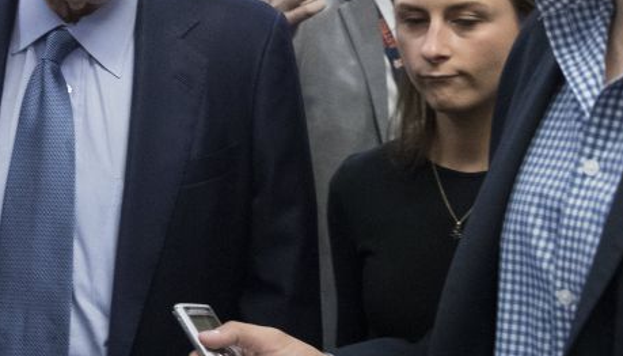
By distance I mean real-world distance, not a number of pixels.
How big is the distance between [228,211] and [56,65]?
1.17ft

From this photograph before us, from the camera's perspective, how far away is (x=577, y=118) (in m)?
1.60

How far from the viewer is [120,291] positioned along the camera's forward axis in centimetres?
210

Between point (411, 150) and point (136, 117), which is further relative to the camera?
point (411, 150)

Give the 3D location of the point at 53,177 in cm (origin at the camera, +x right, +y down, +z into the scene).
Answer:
(-39, 0, 212)

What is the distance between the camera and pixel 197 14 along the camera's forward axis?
2.28m

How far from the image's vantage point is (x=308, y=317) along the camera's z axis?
7.39ft

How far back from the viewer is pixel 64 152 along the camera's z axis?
2135 millimetres

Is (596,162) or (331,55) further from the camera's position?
(331,55)

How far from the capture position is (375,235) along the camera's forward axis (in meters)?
2.52

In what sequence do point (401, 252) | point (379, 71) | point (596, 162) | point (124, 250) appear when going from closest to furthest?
point (596, 162) < point (124, 250) < point (401, 252) < point (379, 71)

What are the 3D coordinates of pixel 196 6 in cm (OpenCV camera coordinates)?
(-19, -28, 230)

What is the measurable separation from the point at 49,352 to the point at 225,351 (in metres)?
0.39

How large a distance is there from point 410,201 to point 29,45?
0.74 metres

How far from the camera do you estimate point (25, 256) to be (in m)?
2.09

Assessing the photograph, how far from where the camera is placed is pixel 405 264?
2.47m

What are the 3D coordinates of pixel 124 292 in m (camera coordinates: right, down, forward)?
(-0.28, 0.17, 2.10)

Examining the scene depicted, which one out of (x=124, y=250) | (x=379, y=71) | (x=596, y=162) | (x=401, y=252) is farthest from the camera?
(x=379, y=71)

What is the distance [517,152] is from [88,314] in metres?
0.78

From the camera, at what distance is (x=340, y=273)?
102 inches

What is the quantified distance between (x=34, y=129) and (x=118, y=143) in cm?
13

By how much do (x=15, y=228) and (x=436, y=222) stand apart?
77 centimetres

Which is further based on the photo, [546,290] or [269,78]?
[269,78]
